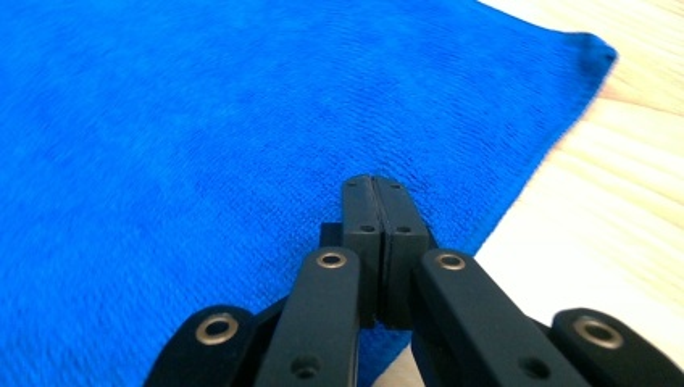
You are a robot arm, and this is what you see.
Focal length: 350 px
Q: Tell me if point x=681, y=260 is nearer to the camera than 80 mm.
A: No
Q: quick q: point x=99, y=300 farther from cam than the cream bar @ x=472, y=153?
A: Can't see any cream bar
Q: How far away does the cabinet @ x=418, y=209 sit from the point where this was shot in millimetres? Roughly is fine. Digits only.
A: No cabinet in view
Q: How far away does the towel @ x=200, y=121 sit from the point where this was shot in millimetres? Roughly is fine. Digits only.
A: 155
